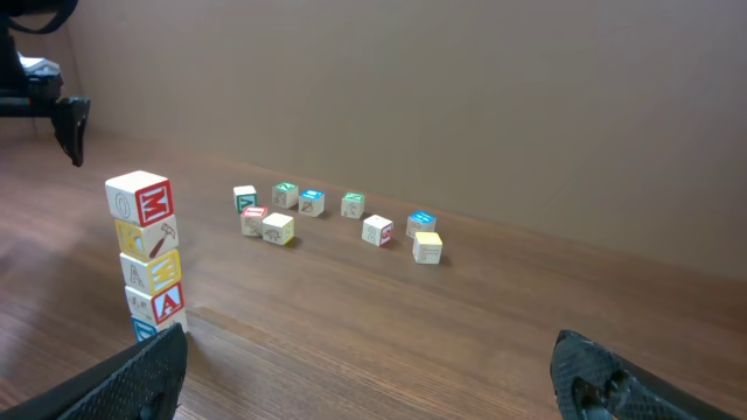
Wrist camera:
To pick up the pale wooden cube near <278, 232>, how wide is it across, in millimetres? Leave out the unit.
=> 39
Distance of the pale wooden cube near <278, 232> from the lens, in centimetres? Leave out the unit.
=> 49.0
